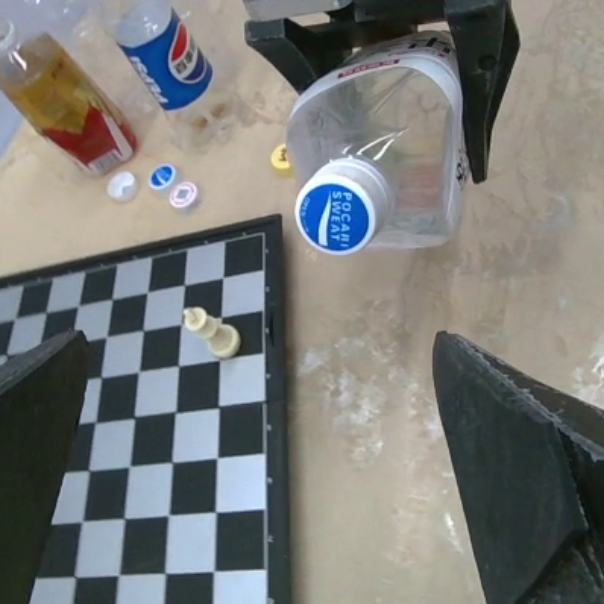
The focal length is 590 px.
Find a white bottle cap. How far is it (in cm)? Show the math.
Pixel: (343, 207)
Edges: (309, 243), (377, 167)
Size in the image = √((377 − 309)² + (243 − 167)²) = 102 px
Actual size ≈ 3.5 cm
Distance = focal length × actual size ÷ size in the image = 590 × 3.5 ÷ 102 = 20.2 cm
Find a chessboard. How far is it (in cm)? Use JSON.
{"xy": [170, 512], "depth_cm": 40.5}
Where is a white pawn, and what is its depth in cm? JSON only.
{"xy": [222, 337], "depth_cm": 43.7}
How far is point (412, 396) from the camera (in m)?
0.408
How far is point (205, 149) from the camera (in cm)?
59.7
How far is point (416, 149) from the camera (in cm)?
23.6
